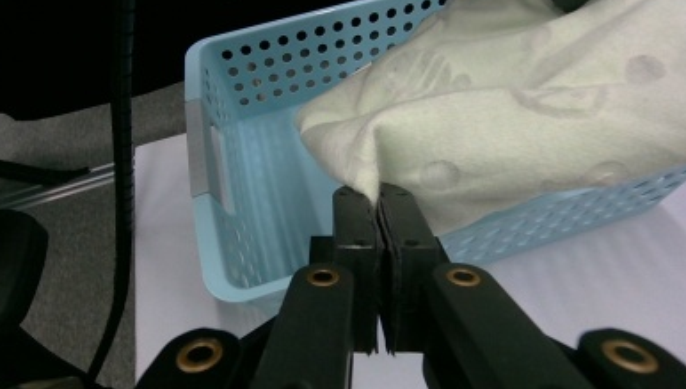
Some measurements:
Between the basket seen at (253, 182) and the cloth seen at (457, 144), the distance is 229mm.
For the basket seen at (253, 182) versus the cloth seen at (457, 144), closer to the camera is the cloth.
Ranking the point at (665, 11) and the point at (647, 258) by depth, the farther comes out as the point at (647, 258).
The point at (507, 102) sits 98mm from the camera.
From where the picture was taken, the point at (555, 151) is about 97mm away.
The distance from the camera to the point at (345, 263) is 80mm.
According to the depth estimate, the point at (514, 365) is 49mm from the camera.
